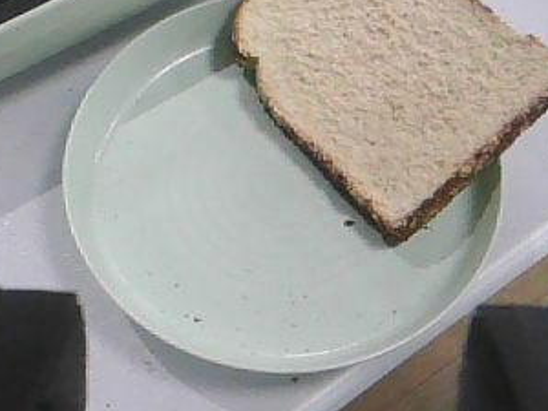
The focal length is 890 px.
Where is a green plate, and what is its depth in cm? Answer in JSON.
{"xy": [209, 225], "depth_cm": 38.1}
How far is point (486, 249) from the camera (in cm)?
36.6
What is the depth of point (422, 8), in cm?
41.1
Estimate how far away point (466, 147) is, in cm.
37.8
